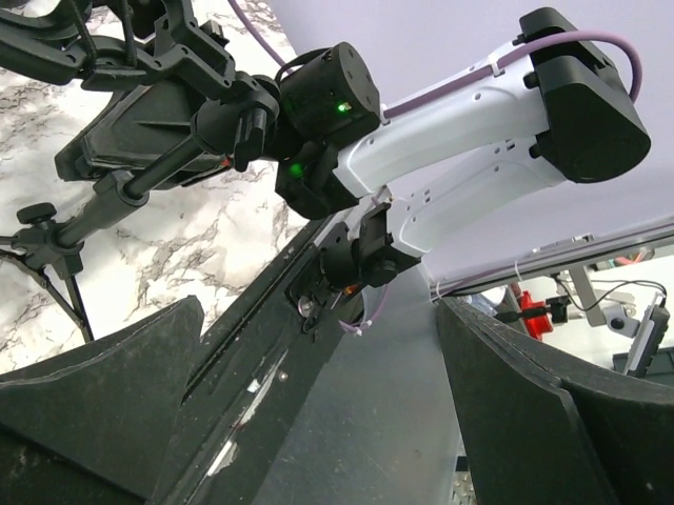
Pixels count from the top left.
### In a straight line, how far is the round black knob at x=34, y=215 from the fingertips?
around 0.261 metres

